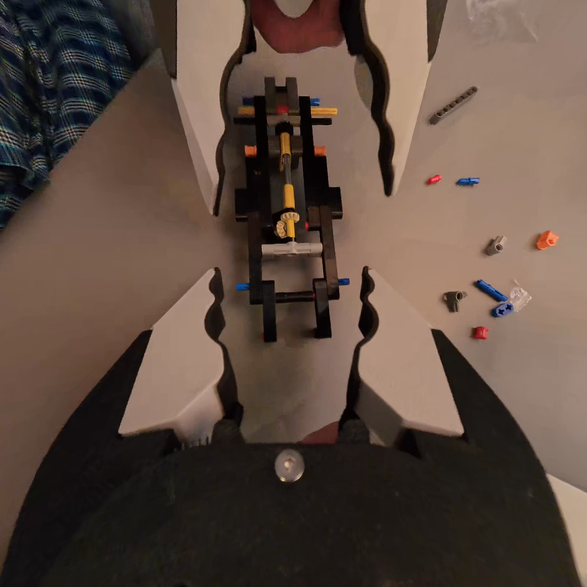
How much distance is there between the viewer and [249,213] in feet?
0.538

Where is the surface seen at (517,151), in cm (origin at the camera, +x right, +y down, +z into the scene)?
(20.4, -13.0, 22.8)

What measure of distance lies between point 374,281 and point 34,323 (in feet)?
0.706

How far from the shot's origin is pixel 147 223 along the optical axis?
18.5cm

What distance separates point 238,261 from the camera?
7.31 inches

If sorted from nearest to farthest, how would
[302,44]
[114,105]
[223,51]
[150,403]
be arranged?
[150,403], [223,51], [302,44], [114,105]

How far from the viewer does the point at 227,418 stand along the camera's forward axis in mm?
162

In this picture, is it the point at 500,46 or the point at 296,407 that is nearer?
the point at 296,407

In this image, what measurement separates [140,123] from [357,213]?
0.191m

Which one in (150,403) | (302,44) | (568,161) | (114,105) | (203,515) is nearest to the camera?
(203,515)

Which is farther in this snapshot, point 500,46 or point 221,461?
point 500,46

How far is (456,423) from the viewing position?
6.1 cm

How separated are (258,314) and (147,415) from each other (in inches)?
4.66

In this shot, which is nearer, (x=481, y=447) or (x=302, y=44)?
(x=481, y=447)

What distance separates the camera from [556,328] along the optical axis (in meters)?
0.195

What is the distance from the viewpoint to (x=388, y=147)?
13.8 cm

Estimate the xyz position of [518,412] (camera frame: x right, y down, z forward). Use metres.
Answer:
(0.159, 0.084, 0.178)

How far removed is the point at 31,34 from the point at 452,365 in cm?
36.7

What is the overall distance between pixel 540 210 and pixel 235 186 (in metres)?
0.261

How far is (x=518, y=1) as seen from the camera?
0.271 metres

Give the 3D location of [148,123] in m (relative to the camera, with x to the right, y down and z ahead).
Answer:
(-0.119, -0.139, 0.203)

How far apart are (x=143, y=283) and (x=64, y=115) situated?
0.523 feet

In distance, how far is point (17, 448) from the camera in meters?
0.149
